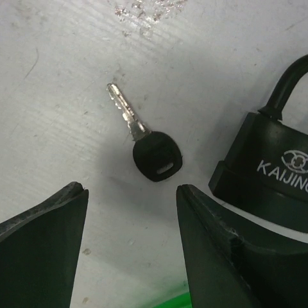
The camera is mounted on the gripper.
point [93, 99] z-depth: 159 mm.
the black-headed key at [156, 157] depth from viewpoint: 163 mm.
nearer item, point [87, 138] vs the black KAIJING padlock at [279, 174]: The black KAIJING padlock at [279, 174].
